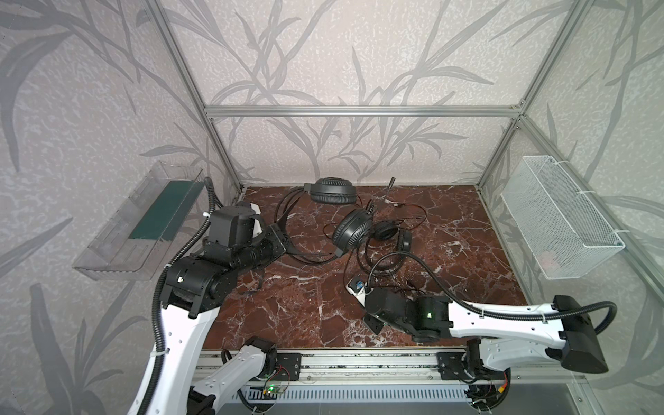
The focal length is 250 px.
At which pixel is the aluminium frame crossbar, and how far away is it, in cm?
(210, 111), 95.7 cm
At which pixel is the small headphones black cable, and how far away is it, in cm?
(395, 204), 115.7 cm
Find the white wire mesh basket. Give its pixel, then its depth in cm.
(561, 243), 79.0 cm
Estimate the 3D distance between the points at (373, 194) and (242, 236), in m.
0.84
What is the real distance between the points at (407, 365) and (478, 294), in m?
0.36
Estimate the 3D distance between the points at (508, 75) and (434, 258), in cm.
70.5
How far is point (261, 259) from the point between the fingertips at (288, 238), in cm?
13.6
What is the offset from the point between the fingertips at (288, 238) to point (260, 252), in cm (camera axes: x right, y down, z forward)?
-2.3, 1.1, -13.5
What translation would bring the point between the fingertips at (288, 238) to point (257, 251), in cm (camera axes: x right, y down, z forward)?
-2.6, 1.0, -14.2
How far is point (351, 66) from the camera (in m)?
0.87
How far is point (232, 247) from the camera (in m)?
0.41
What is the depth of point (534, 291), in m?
0.93
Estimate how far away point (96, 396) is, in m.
0.58
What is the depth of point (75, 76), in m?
0.53
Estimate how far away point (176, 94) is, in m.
0.84
